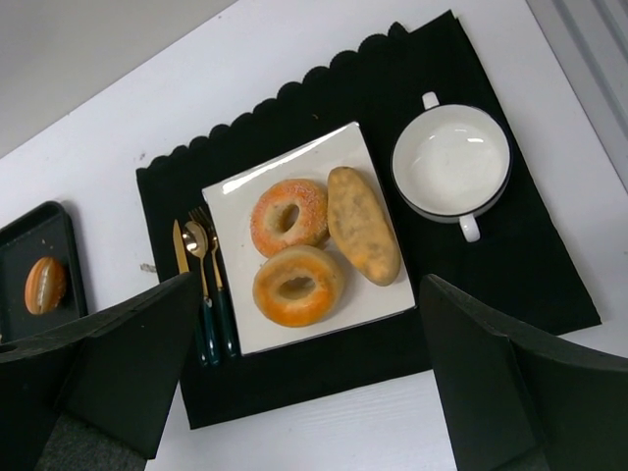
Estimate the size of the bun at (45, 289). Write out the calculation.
True size ≈ 8.3 cm
Edges: (45, 256), (45, 312)
Size in pixels = 312 − 256 = 56 px
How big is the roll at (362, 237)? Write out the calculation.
True size ≈ 13.0 cm
Edges: (334, 168), (383, 286)
Size in pixels = √((383 − 334)² + (286 − 168)²) = 128 px
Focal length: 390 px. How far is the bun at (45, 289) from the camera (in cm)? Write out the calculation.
Distance from the camera = focal length × true size / size in pixels = 390 × 8.3 / 56 = 57.8 cm
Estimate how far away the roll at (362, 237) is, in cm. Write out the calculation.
Distance from the camera = focal length × true size / size in pixels = 390 × 13.0 / 128 = 39.6 cm
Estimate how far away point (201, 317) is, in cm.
48.6
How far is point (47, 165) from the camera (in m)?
0.648
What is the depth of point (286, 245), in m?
0.416
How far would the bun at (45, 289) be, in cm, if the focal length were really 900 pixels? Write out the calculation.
Distance from the camera = focal length × true size / size in pixels = 900 × 8.3 / 56 = 133.4 cm
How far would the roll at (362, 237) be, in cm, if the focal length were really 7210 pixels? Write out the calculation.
Distance from the camera = focal length × true size / size in pixels = 7210 × 13.0 / 128 = 732.3 cm
